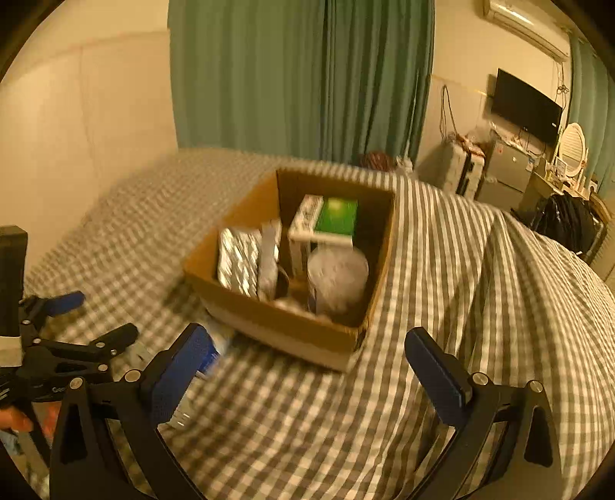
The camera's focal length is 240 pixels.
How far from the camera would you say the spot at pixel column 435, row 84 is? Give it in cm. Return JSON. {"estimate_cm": 135.9}
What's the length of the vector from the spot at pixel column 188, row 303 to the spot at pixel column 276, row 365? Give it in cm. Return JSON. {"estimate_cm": 14.8}
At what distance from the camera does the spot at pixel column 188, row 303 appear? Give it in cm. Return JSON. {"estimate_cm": 29.3}
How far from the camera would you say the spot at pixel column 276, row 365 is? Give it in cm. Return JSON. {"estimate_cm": 24.7}
